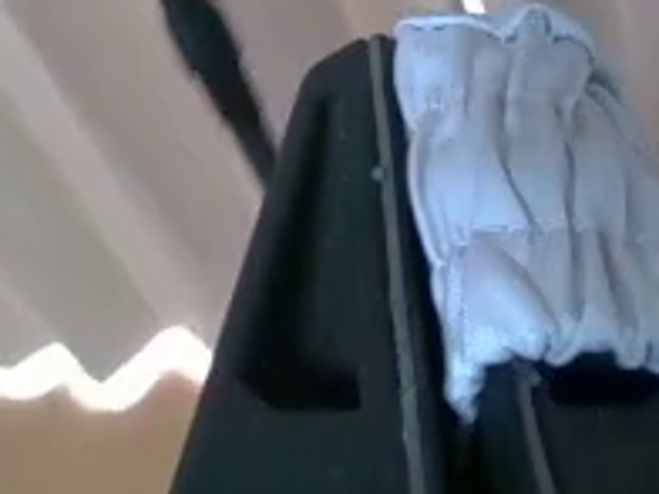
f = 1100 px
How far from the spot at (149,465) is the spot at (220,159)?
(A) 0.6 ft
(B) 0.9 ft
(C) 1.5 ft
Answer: C
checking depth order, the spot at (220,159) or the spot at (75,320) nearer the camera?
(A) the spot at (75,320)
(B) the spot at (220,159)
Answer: B
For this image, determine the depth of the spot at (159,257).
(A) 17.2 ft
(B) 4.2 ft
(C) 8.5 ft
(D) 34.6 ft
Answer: B
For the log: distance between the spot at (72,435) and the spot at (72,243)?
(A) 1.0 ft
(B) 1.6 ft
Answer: A
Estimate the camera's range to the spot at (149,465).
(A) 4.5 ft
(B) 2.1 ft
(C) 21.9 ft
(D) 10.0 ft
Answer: A
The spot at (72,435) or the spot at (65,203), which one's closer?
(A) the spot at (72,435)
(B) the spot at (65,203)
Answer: B
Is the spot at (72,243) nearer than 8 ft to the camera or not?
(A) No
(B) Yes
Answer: B
